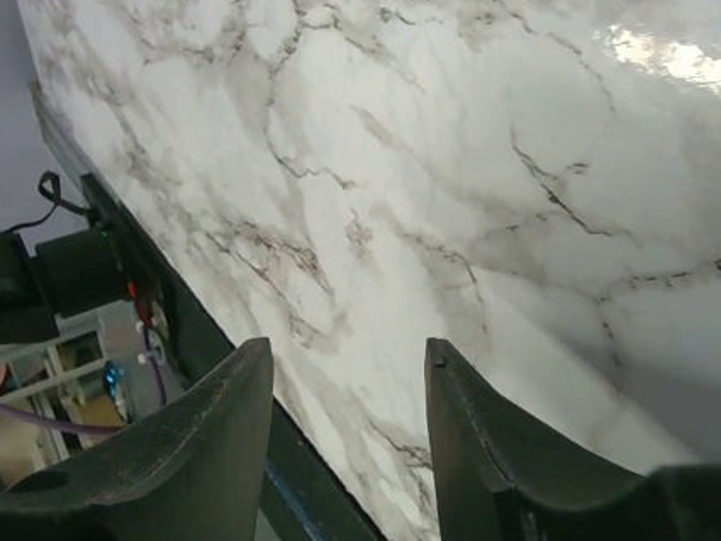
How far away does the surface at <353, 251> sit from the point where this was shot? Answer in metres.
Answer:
0.221 metres
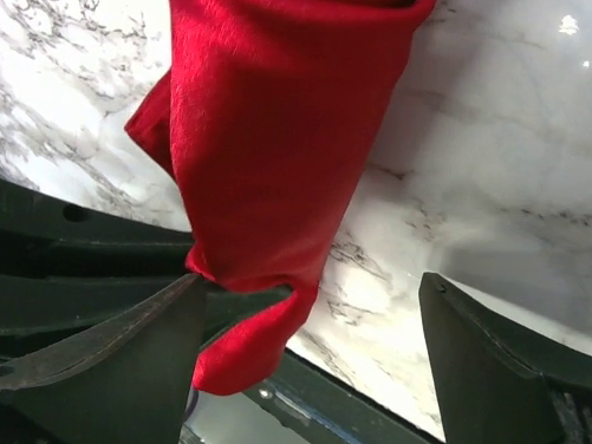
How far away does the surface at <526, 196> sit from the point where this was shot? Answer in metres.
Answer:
0.113 metres
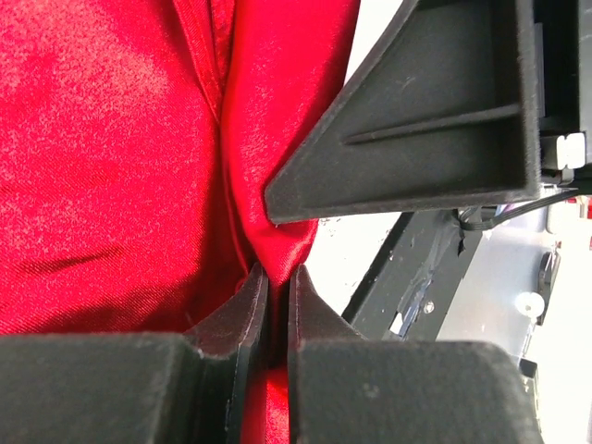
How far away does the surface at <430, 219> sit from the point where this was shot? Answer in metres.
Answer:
0.294 metres
